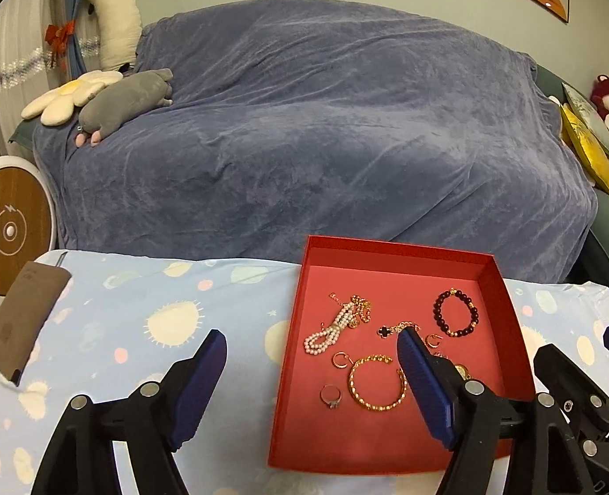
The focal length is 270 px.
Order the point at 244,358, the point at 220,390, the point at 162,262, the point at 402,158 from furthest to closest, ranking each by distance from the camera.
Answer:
the point at 402,158, the point at 162,262, the point at 244,358, the point at 220,390

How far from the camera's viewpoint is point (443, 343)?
259mm

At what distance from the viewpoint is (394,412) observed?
0.687 feet

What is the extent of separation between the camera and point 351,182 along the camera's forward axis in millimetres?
686

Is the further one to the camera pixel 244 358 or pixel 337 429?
pixel 244 358

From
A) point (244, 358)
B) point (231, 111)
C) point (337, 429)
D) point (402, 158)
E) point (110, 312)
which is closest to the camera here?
point (337, 429)

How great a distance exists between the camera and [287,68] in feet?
2.841

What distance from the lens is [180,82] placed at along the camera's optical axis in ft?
3.243

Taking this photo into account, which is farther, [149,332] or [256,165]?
[256,165]

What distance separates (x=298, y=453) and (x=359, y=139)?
685 mm

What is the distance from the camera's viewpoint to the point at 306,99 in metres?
0.872

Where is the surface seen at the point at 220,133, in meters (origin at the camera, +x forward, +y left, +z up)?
(0.706, 0.238, 0.326)

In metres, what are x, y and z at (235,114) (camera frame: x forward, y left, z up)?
(0.808, 0.227, 0.440)

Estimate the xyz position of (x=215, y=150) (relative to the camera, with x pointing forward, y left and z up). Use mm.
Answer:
(683, 241, 263)

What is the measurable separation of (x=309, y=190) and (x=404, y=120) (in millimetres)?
414

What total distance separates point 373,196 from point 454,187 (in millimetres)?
239

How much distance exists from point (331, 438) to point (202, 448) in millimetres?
116

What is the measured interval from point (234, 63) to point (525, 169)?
1146mm

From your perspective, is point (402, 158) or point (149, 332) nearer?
point (149, 332)

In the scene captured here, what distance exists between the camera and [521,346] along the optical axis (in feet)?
0.653

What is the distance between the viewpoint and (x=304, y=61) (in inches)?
33.54

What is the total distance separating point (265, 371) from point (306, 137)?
59.5cm

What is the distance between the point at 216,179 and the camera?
2.327ft
